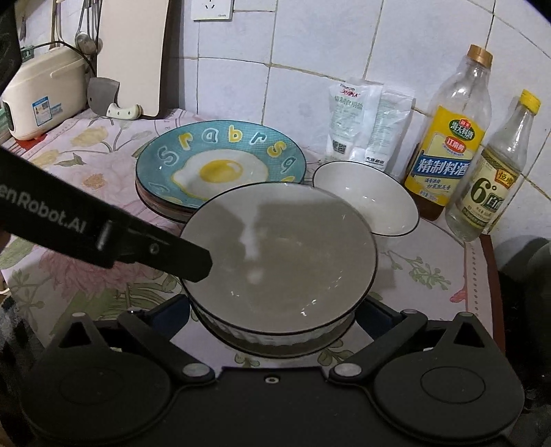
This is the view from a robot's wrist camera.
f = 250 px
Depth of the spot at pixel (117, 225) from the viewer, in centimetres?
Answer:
7.0 centimetres
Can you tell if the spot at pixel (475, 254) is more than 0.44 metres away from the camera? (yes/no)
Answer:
no
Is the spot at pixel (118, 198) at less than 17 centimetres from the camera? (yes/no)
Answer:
no
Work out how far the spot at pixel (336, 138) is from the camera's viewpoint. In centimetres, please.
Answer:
33.0 centimetres
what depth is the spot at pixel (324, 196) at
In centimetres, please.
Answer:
15.9 centimetres
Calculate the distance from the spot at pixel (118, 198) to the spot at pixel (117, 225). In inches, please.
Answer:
10.4 inches
